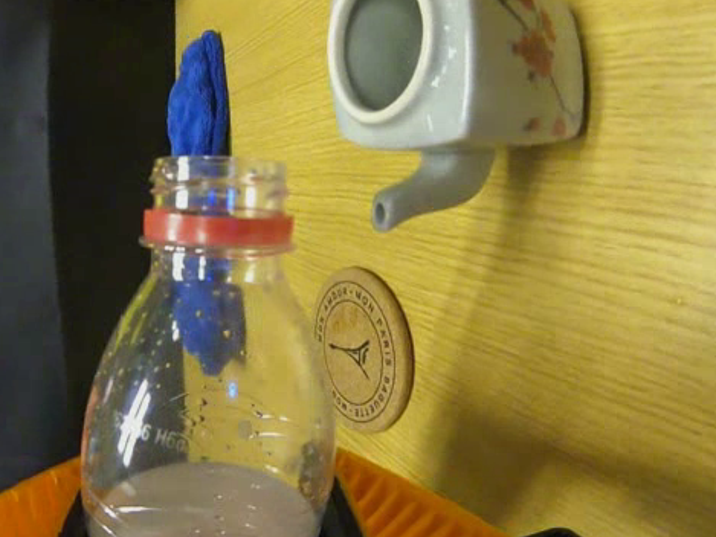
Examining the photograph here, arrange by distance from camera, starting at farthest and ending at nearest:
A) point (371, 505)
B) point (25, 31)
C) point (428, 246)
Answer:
1. point (25, 31)
2. point (428, 246)
3. point (371, 505)

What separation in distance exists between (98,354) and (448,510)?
60.5 cm

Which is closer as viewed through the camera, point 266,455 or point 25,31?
point 266,455

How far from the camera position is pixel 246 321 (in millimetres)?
88

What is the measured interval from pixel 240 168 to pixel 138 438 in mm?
62

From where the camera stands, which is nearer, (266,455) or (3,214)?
(266,455)

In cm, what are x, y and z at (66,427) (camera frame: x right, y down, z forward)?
(-40.8, 27.7, 57.7)

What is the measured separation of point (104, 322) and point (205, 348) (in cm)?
57.7

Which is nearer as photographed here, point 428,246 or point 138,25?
point 428,246

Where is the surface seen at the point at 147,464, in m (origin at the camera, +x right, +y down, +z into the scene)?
(-0.037, 0.044, 0.079)

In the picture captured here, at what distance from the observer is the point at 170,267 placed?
0.09m

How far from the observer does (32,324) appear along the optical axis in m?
0.52

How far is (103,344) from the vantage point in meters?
0.57

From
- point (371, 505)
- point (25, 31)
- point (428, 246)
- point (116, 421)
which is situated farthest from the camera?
point (25, 31)

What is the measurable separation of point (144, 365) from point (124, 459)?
2.3cm

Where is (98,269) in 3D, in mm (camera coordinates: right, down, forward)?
(-328, 3, 551)

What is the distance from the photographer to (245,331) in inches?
3.42

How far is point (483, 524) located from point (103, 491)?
83mm

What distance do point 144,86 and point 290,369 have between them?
58.2 cm

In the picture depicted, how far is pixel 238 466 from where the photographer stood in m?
0.08

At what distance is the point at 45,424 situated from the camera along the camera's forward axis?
56.2 centimetres

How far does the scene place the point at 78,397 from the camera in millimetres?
575

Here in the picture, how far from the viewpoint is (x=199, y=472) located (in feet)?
0.27
